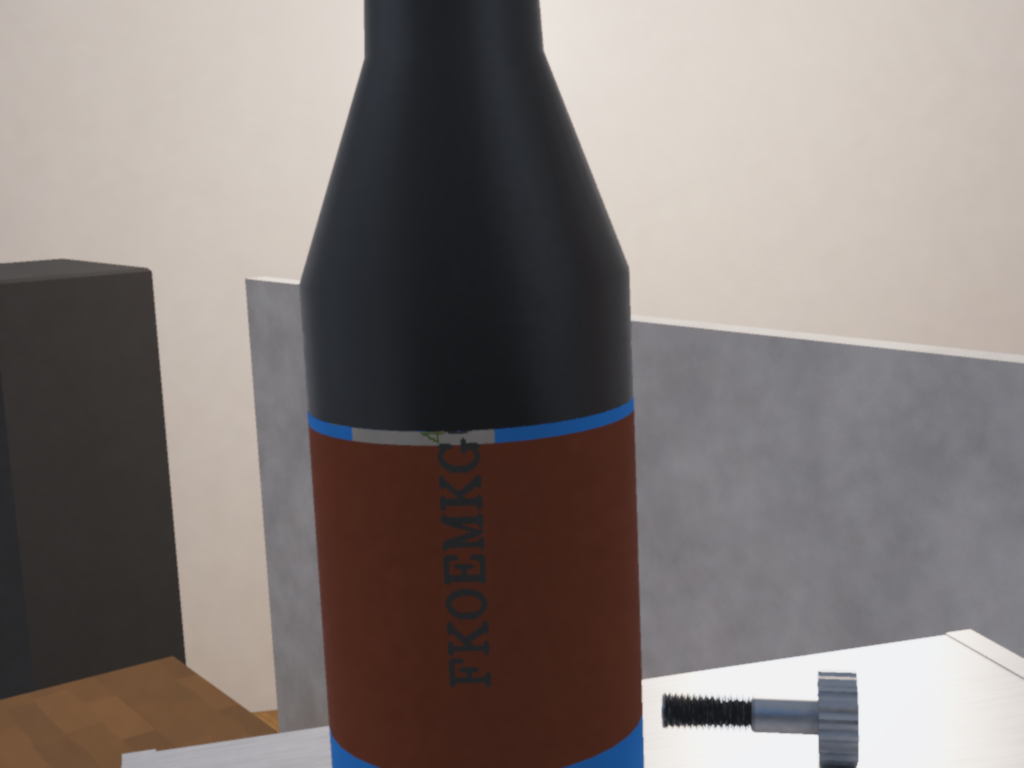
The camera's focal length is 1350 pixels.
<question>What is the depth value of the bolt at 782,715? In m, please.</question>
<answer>0.349 m from the camera.</answer>
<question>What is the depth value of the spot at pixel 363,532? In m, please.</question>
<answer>0.230 m from the camera.</answer>
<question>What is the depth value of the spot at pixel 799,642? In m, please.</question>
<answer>0.768 m from the camera.</answer>
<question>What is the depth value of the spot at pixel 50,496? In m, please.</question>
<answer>1.488 m from the camera.</answer>
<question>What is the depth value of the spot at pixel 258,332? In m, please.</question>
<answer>1.313 m from the camera.</answer>
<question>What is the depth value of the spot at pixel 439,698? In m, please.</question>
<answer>0.229 m from the camera.</answer>
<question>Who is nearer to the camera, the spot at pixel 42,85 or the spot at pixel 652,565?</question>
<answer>That would be the spot at pixel 652,565.</answer>
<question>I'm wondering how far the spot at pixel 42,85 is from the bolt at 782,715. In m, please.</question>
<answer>It comes to 2.875 m.</answer>
